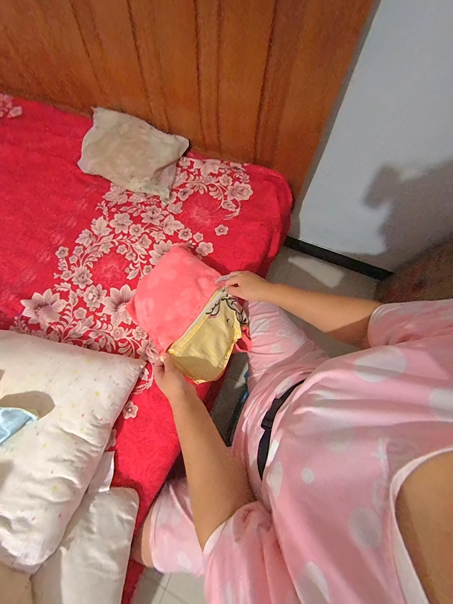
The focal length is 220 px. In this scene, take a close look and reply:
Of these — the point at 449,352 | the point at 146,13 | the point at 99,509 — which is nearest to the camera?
the point at 449,352

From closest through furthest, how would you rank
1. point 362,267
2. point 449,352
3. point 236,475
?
point 449,352
point 236,475
point 362,267

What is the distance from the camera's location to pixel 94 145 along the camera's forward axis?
768 mm

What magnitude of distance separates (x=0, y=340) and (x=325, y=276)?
1309 millimetres

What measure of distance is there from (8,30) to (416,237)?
1.581m

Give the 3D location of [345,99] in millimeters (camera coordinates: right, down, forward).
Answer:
(323, -548, 593)

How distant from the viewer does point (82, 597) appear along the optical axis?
403 mm

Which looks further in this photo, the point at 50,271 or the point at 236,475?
the point at 50,271

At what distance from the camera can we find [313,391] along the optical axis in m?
0.318

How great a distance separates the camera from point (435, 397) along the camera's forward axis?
20.9 centimetres

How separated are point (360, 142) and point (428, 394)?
797 mm

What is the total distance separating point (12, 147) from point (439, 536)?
1.401 m

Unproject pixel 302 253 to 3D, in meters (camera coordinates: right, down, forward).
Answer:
(0.422, -0.268, 1.216)

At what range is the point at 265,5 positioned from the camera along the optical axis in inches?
18.28

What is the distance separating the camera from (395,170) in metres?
0.712

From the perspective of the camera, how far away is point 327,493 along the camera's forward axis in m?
0.214

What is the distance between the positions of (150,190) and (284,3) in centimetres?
53.4

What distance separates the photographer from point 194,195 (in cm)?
76.1

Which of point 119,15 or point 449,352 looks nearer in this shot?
point 449,352

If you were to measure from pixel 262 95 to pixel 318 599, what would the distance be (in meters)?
0.947

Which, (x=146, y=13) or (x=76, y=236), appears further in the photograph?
(x=76, y=236)

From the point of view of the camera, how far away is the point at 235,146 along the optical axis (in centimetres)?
76.3

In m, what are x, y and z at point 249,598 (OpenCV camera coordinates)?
(0.021, 0.268, 0.198)
